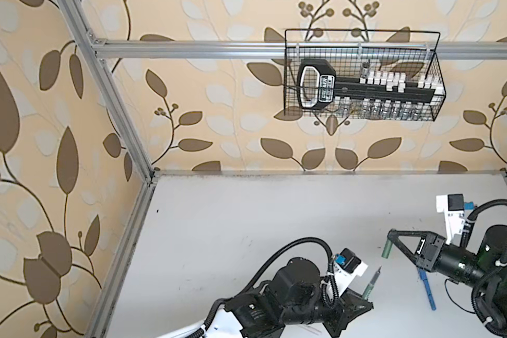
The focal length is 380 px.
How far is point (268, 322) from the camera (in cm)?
58.2
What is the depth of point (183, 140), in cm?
116.7
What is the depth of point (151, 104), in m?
1.073
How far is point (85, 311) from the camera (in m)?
0.950
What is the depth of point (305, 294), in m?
0.603
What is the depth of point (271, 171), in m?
1.243
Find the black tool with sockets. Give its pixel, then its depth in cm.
(379, 93), 84.3 cm
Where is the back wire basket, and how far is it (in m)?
(364, 86), 0.840 m
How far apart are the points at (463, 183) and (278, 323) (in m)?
0.867
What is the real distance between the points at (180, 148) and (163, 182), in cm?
12.5
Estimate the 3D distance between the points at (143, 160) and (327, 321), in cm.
84.5
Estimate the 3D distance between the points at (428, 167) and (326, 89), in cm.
54.0
